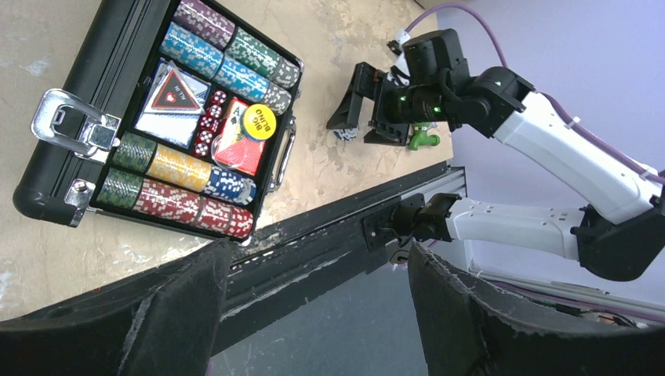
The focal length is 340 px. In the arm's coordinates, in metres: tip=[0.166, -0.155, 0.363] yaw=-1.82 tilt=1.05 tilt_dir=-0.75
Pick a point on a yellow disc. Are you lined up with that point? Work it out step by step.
Yellow disc: pixel (259, 121)
Where the gripper would land if lowered straight down: (154, 215)
Error right in the image ≈ 0.132 m
Error up in the image ≈ 0.129 m
Image right, in the arm's axes = (cos(yaw), sin(yaw)) = (cos(-1.82), sin(-1.82)) = (-0.247, -0.969)
Image up, in the arm's axes = (-sin(yaw), cos(yaw)) = (0.969, -0.247)
Move = error right × image right + error up × image up = 0.132 × (-0.247, -0.969) + 0.129 × (0.969, -0.247) = (0.092, -0.160) m
Target = tip + move = (0.166, -0.155) + (0.092, -0.160) = (0.258, -0.315) m
Distance to move = √(0.092² + (-0.160)²) = 0.185 m
Lined up (within 0.02 m)? 0.185 ≥ 0.02, so no
